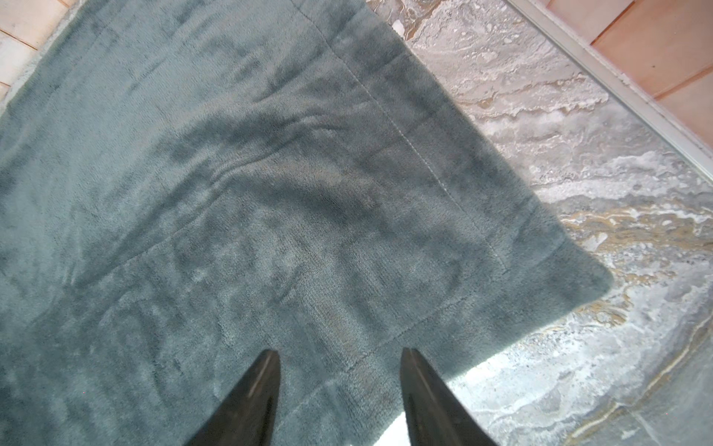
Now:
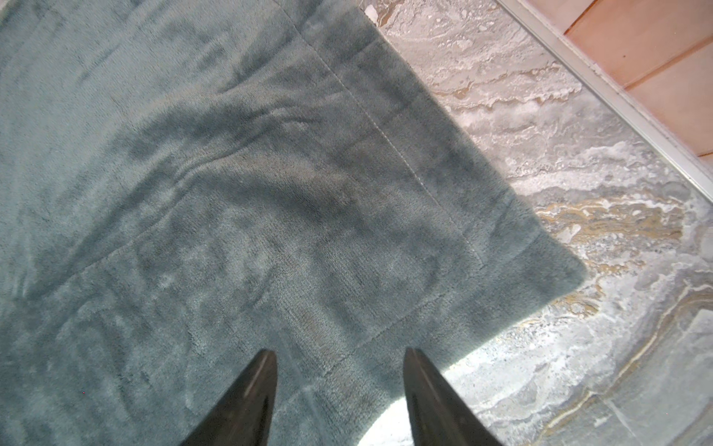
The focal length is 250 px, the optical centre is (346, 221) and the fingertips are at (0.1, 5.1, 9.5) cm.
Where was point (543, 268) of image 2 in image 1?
[567, 275]
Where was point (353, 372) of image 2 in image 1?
[374, 370]
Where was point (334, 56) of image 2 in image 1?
[362, 68]
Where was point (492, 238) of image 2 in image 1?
[516, 244]
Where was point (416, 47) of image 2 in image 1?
[441, 59]
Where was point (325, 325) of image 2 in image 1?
[348, 323]
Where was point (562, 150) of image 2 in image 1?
[587, 159]
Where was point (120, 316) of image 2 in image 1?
[156, 306]
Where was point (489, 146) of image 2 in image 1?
[513, 154]
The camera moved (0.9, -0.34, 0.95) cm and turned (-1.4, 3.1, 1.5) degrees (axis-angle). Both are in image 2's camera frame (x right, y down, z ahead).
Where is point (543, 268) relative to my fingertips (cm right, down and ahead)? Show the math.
Match in image 1: (567, 275)
Lens distortion: small
With the camera's turn undone = (567, 275) rotated by (1.4, -3.1, -1.5) degrees = (544, 261)
Parallax in y = 261 - 268 = -7 px, too small to triangulate
Depth ~ 17.2 cm
Right of the camera = (x - centre x) * depth / focal length = (543 - 346) * 17.2 / 250 = 13.6 cm
Down from the camera = (y - centre y) * depth / focal length = (268 - 221) * 17.2 / 250 = 3.2 cm
From the fingertips = (right, down, depth) - fingertips = (13.6, 3.2, 17.2) - (0.1, 5.1, 9.5) = (13.5, -1.9, 7.7) cm
Between the fingers? no
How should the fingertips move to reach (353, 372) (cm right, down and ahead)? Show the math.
Match in image 1: (374, 370)
Lens distortion: small
With the camera's turn undone = (374, 370) rotated by (1.4, -3.1, -1.5) degrees = (364, 361)
Parallax in x = 364 - 353 = 11 px
Pixels from centre = 364 - 346 = 18 px
Depth = (focal length * move right - pixels from centre * move ahead) / parallax = (250 * 0.9 - 18 * 0.95) / 11 = (225 - 17.1) / 11 = 207.9 / 11 = 18.9 cm
Right of the camera ~ 0.5 cm
Down from the camera ~ 10.7 cm
From the fingertips = (right, down, depth) - fingertips = (0.5, 10.7, 18.9) - (0.1, 5.1, 9.5) = (0.4, 5.6, 9.4) cm
Between the fingers? no
